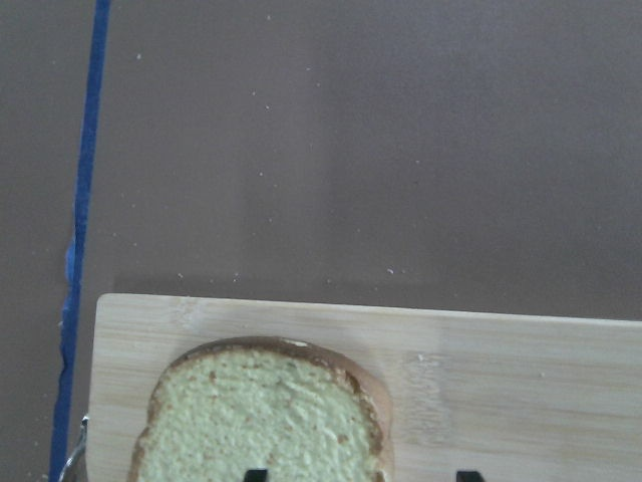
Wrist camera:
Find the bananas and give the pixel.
I don't see any bananas in this image.

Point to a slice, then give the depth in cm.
[261, 423], 19 centimeters

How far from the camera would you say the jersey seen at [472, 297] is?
No jersey in view, so I can't say.

